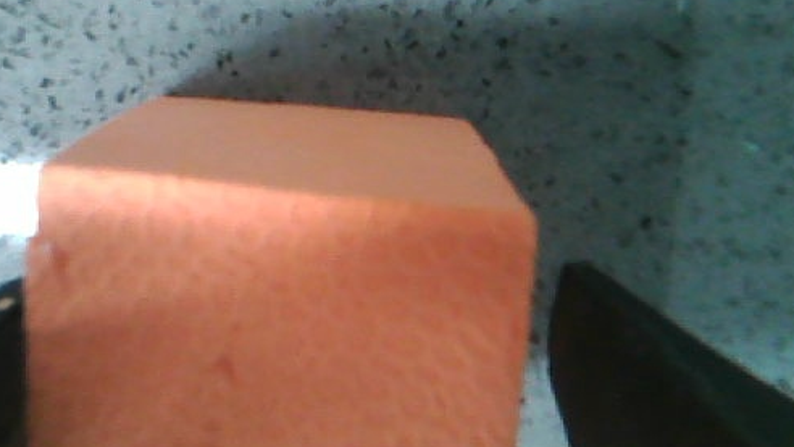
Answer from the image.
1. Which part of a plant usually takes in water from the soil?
The roots
2. What distance is the orange cube @ (279,310) from the camera at in mm? A rough figure will do. Tell me briefly.
94 millimeters or so.
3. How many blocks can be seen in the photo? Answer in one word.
One
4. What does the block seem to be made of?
Foam or a similar soft material
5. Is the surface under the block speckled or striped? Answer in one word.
Speckled
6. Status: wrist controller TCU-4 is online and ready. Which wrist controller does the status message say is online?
TCU-4
7. How far sideways must you move the gripper to be aligned with the orange cube @ (279,310) in mm? A rough figure will do. Tell me briefly.
Looks like 5 millimeters to the left.
